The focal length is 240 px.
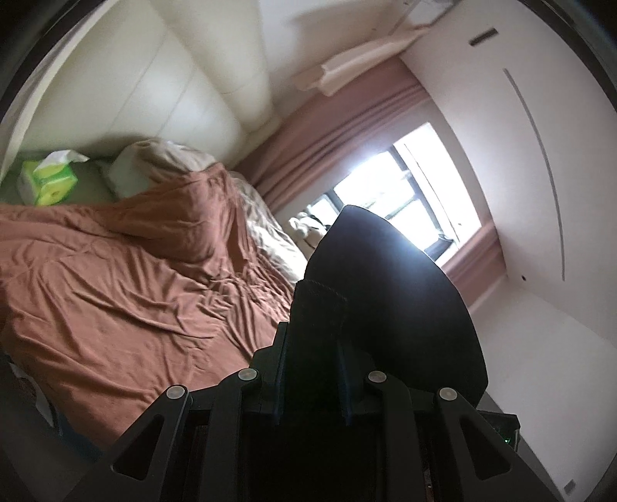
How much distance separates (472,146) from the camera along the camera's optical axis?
140.9 centimetres

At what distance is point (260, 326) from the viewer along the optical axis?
29.03 inches

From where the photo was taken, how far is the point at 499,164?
1.221 meters

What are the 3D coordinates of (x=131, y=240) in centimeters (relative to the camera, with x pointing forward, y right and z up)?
(42.5, -40.1, 6.2)

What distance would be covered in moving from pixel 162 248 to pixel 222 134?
33.44 inches

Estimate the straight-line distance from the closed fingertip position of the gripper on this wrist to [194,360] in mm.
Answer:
394

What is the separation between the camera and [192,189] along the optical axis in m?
0.547

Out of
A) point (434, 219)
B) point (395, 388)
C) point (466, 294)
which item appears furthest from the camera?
point (434, 219)

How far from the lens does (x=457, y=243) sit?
7.550ft

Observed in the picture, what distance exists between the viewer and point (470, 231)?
88.37 inches

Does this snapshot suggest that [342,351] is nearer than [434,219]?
Yes

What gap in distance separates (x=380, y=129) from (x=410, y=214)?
1403 mm

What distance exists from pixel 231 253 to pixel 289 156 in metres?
1.107

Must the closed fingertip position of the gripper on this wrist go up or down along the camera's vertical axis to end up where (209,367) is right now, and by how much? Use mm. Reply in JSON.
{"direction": "down", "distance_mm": 172}

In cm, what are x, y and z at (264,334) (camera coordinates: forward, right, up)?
(73.8, -14.4, -21.3)

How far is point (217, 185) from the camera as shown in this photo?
0.775 meters

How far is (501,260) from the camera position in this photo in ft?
6.539

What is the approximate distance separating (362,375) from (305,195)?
185.8cm

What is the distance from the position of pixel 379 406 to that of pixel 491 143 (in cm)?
192.8

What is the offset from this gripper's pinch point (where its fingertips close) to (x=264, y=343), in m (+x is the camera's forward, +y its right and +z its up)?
(0.571, -0.139, -0.198)

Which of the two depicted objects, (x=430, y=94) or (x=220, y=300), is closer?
(x=220, y=300)

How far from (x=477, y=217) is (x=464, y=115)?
1120 millimetres

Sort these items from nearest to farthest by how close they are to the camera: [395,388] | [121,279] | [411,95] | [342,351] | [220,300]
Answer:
[395,388]
[342,351]
[121,279]
[220,300]
[411,95]

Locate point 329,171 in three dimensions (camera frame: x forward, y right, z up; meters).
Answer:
(1.773, 0.156, 0.767)

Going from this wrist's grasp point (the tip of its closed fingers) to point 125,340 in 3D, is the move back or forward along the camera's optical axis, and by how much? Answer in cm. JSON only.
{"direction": "forward", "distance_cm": 16.1}

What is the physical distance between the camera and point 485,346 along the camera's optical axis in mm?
1784

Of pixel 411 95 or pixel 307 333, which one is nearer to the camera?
pixel 307 333
